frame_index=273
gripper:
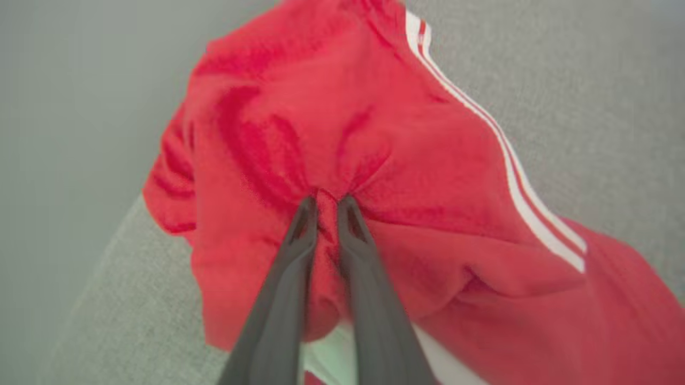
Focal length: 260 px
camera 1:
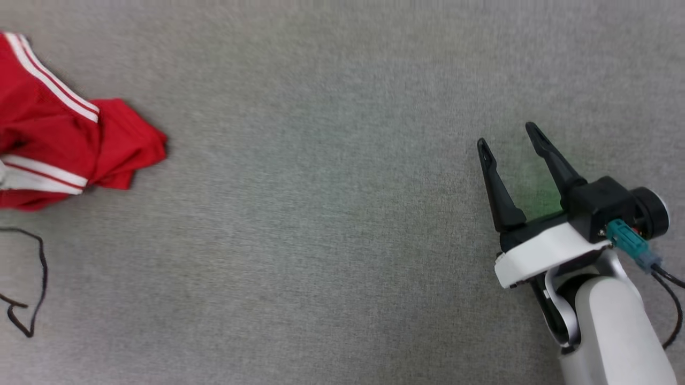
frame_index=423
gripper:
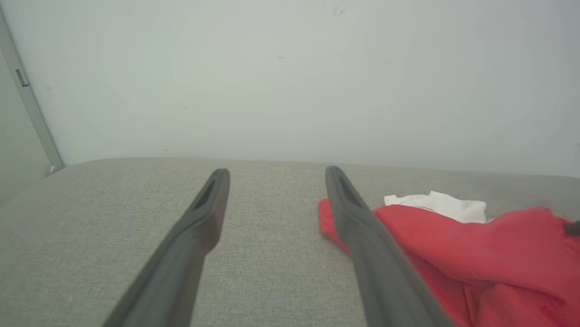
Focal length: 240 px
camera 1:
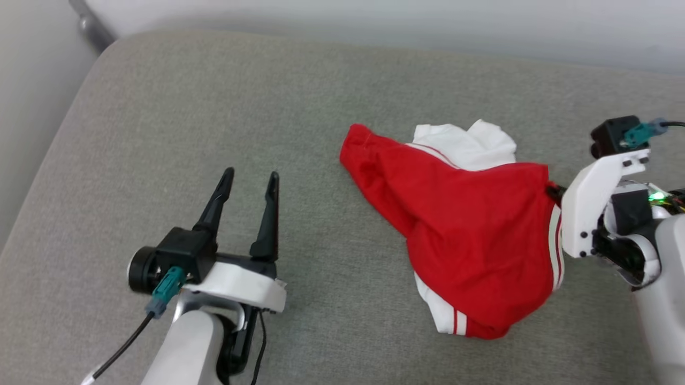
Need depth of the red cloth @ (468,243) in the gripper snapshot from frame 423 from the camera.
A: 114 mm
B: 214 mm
B

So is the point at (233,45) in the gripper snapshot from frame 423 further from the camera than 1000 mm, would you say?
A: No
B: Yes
A

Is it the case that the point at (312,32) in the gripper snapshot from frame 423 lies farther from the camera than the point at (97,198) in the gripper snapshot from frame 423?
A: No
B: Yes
B

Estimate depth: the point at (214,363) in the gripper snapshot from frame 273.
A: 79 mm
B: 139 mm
B

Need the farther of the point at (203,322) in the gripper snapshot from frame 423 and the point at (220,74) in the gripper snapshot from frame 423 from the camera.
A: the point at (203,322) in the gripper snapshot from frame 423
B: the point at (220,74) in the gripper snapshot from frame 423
B

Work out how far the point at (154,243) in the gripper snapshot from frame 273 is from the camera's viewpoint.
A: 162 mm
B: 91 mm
A

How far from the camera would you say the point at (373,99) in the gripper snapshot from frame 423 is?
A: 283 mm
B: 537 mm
B

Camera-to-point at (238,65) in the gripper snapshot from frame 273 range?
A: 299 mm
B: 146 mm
B

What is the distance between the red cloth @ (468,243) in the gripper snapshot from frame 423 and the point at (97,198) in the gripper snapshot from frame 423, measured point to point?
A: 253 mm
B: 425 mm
B

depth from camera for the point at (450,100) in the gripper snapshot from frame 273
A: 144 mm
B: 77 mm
A

